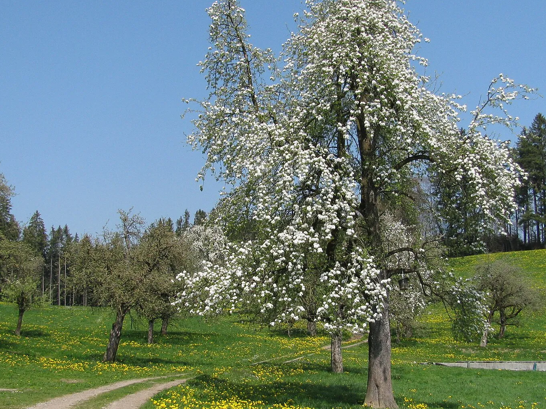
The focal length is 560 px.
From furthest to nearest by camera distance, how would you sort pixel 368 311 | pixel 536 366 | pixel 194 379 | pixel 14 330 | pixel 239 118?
pixel 14 330
pixel 536 366
pixel 194 379
pixel 239 118
pixel 368 311

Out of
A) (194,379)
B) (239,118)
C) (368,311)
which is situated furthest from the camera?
(194,379)

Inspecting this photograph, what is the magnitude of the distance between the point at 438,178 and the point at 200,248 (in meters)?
41.0

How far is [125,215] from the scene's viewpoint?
31186 mm

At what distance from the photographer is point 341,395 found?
19653 millimetres

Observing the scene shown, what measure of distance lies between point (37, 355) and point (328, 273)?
74.4 ft

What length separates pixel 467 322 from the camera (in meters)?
17.5

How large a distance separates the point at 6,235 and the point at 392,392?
25.8m

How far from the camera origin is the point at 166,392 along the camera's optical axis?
19.3m

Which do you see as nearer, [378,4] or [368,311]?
[368,311]

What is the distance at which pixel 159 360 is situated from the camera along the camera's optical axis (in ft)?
109

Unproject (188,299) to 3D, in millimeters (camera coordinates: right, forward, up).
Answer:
(-2477, 16398, -2784)

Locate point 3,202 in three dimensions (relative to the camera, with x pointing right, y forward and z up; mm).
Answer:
(-16189, 33573, 114)

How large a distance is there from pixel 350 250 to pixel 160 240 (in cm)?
1624

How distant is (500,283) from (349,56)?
37.8m

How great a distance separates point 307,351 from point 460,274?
113 feet

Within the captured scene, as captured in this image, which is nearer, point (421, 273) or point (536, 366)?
point (421, 273)

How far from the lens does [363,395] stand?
19.6m

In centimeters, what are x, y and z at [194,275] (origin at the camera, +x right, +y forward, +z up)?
(-222, 1596, -201)

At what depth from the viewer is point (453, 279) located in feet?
57.5

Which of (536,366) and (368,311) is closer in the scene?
(368,311)

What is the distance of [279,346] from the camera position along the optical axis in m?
44.0

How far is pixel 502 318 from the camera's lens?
49.8 meters
